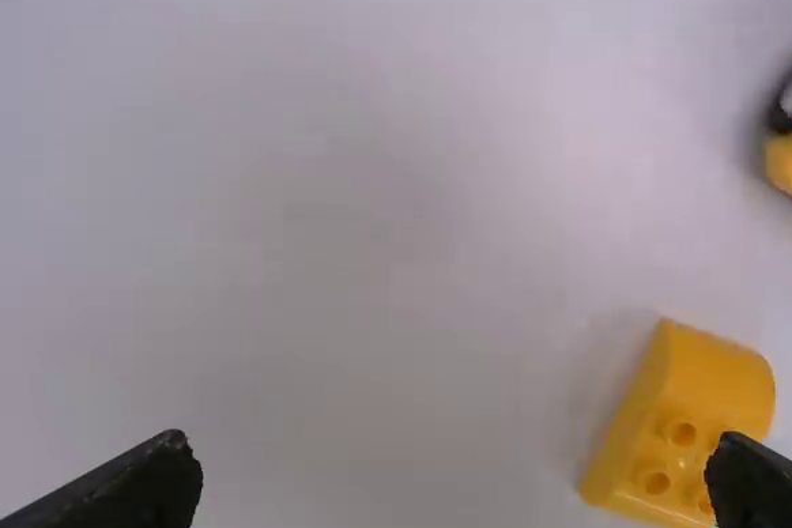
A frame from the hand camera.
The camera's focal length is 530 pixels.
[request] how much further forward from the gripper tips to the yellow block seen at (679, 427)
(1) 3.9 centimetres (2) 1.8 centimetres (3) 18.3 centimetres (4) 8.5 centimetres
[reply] 1
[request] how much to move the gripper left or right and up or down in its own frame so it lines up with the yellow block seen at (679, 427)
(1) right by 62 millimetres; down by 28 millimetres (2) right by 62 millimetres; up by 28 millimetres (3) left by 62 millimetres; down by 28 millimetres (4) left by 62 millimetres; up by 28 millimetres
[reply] 1
